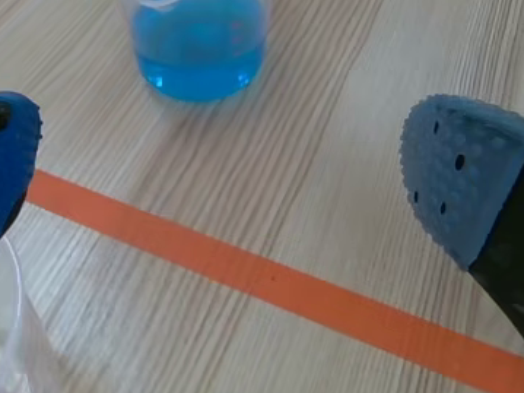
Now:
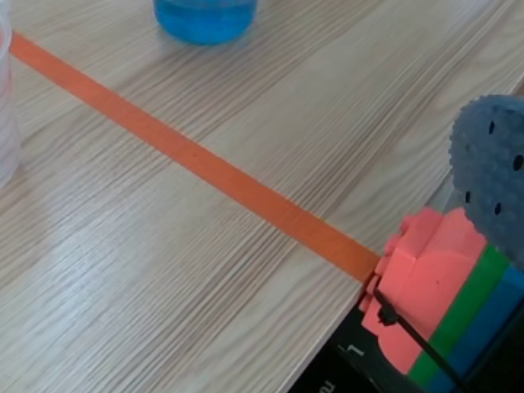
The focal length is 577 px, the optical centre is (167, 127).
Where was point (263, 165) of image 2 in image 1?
[362, 269]
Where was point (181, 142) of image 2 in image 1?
[248, 262]
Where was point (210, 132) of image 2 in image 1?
[277, 234]
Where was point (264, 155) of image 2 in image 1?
[357, 252]
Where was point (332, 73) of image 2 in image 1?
[381, 100]
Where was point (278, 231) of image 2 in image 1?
[424, 372]
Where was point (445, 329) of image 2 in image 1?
out of view
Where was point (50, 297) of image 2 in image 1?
out of view
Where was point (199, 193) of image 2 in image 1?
[303, 340]
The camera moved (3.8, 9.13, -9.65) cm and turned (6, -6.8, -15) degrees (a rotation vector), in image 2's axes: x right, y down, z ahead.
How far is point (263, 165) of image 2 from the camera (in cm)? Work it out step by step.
In image 1: (362, 269)
Lens distortion: small
With the camera's turn undone = (362, 269) rotated by (-6, 6.8, 15) degrees = (394, 402)
Shift in y = 402 - 165 = 237 px
Pixels from centre = 402 - 127 = 275 px
Depth = (focal length * move down - pixels from centre * move ahead) / shift = (577 * 9.13 - 275 * (-9.65)) / 237 = (5268.01 - (-2653.75)) / 237 = 7921.76 / 237 = 33.4 cm
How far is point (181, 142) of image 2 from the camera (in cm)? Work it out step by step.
In image 1: (248, 262)
Lens distortion: small
With the camera's turn undone = (248, 262) rotated by (-6, 6.8, 15) degrees = (274, 357)
Shift in y = 357 - 142 = 215 px
Pixels from centre = 357 - 127 = 230 px
Depth = (focal length * move down - pixels from centre * move ahead) / shift = (577 * 9.13 - 230 * (-9.65)) / 215 = (5268.01 - (-2219.5)) / 215 = 7487.51 / 215 = 34.8 cm
